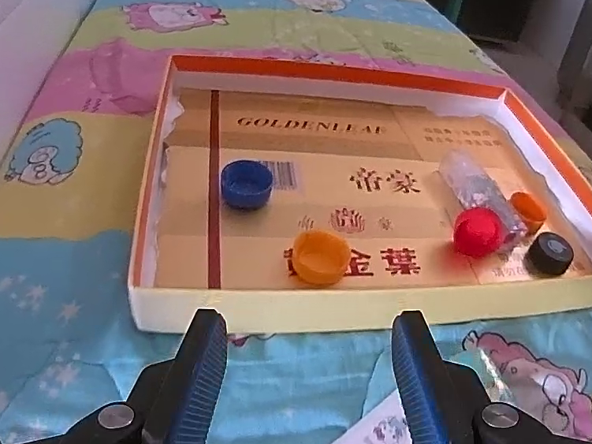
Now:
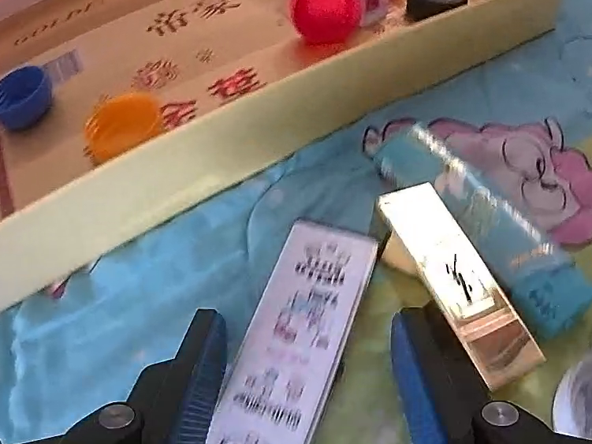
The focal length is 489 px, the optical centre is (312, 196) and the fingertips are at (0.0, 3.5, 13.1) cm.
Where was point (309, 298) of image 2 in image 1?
[400, 422]
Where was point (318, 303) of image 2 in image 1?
[403, 427]
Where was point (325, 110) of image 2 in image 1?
[453, 310]
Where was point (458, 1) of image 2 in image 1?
[565, 260]
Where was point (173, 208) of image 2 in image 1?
[335, 327]
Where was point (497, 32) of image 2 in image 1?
[579, 297]
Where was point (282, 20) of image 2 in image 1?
[445, 223]
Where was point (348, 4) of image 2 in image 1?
[494, 235]
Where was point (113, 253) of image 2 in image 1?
[286, 336]
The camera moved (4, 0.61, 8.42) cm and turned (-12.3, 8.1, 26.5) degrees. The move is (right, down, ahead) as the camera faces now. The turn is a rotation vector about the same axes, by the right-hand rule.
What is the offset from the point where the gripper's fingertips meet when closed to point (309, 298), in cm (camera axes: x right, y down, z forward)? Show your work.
Match in image 1: (400, 422)
Lens distortion: too large to triangulate
Depth ~ 12.3 cm
Right of the camera = (x - centre x) * depth / focal length = (309 - 312) * 12.3 / 489 = -0.1 cm
Down from the camera = (y - centre y) * depth / focal length = (298 - 196) * 12.3 / 489 = 2.6 cm
From the fingertips = (right, down, depth) - fingertips = (-0.1, 2.6, 12.3) - (0.0, 3.5, 13.1) = (-0.1, -0.9, -0.8) cm
Would closing now pinch that exact spot? maybe
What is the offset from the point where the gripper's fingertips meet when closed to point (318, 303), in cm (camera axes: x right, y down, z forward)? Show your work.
Match in image 1: (403, 427)
Lens distortion: too large to triangulate
Depth ~ 12.2 cm
Right of the camera = (x - centre x) * depth / focal length = (318 - 312) * 12.2 / 489 = 0.1 cm
Down from the camera = (y - centre y) * depth / focal length = (303 - 196) * 12.2 / 489 = 2.7 cm
From the fingertips = (right, down, depth) - fingertips = (0.1, 2.7, 12.2) - (0.0, 3.5, 13.1) = (0.1, -0.8, -0.9) cm
Would closing now pinch that exact spot? yes
